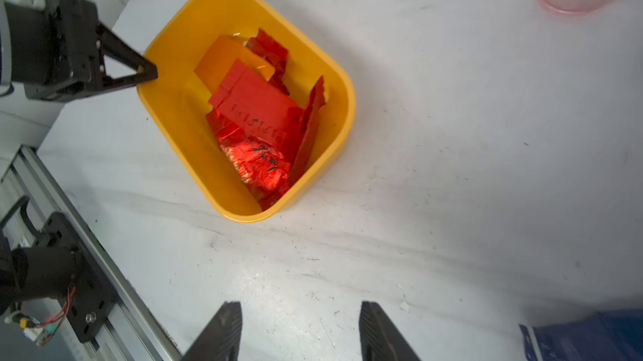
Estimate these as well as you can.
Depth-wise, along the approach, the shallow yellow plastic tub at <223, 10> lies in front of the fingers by 29.8 centimeters.
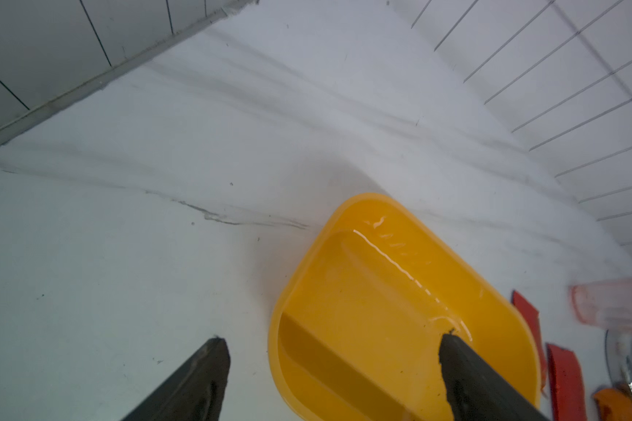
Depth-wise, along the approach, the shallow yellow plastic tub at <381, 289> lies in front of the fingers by 12.8 centimeters.
